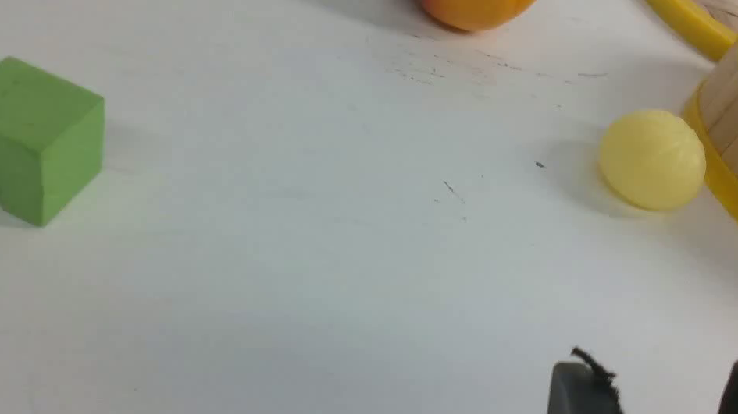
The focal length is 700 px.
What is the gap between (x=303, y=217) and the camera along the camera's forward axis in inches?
11.03

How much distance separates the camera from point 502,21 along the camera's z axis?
41.2 cm

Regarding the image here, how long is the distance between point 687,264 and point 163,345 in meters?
0.24

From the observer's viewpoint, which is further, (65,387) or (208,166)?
(208,166)

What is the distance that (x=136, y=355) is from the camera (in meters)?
0.22

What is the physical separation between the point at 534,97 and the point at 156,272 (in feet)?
0.81

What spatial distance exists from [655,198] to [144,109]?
0.788 feet

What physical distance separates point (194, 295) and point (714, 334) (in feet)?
0.73

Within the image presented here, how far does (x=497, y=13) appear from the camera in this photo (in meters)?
0.40

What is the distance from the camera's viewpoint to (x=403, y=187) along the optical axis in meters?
0.31

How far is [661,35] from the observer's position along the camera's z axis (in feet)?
1.72

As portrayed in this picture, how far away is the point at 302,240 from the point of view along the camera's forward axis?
0.27m

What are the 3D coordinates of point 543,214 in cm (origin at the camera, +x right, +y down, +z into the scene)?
(8.2, 0.3, 32.8)

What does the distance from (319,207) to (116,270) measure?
0.08 meters

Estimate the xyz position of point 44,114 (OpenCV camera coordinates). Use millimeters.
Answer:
(-102, -29, 227)

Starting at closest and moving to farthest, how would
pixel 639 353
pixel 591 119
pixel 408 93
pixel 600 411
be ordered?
pixel 600 411, pixel 639 353, pixel 408 93, pixel 591 119

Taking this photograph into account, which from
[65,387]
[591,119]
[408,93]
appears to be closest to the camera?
[65,387]

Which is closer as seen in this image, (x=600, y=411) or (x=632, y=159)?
(x=600, y=411)

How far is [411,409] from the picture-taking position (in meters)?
0.23

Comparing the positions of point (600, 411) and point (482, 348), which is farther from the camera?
point (482, 348)

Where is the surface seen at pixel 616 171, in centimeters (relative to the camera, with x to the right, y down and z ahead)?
(12.2, -1.7, 34.6)

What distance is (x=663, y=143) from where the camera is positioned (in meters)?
0.33

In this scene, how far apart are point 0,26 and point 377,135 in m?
0.17
